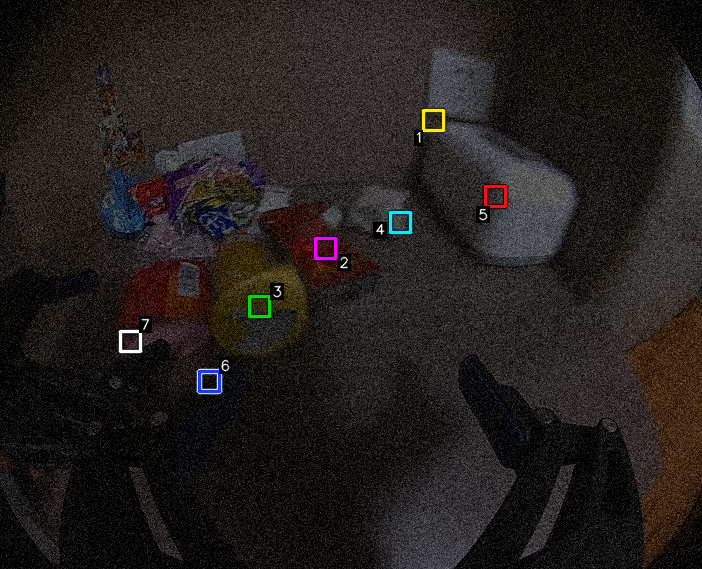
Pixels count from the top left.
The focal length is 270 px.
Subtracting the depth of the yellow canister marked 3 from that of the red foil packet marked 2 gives 0.04 meters.
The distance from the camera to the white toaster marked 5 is 0.18 meters.
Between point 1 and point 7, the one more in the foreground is point 7.
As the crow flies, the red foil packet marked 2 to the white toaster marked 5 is 0.14 meters.
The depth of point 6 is 0.08 meters.
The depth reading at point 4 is 0.22 meters.
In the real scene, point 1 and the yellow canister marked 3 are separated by 0.29 meters, point to point.
